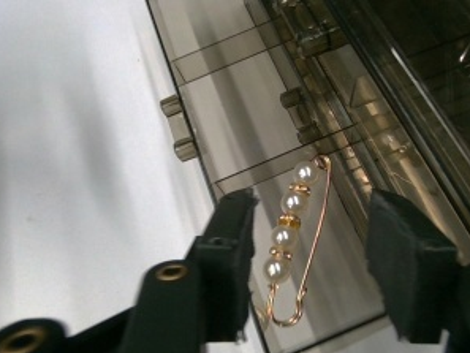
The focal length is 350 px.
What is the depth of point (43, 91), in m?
0.244
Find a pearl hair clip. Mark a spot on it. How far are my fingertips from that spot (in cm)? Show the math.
Where the fingertips would meet: at (303, 209), depth ≈ 11.2 cm
Pearl hair clip: at (306, 173), depth ≈ 15.6 cm
Ahead = object depth − fingertip depth = 15.6 − 11.2 = 4.4 cm
Right of the fingertips ≈ 0.5 cm
Down from the fingertips ≈ -1.4 cm
Distance = √(ahead² + right² + down²) = √(4.4² + 0.5² + (-1.4)²) = 4.6 cm
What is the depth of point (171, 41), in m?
0.252
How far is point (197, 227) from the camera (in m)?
0.198
